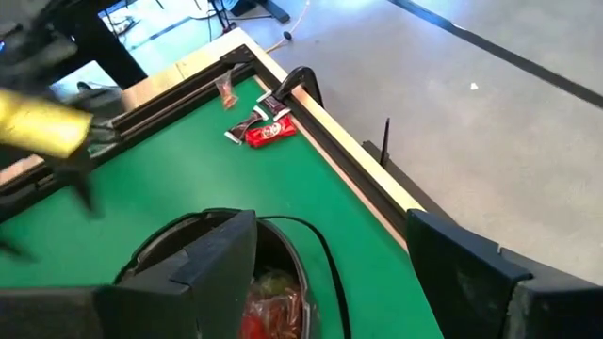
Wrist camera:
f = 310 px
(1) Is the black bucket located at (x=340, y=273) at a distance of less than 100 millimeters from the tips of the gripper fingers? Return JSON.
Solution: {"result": false}
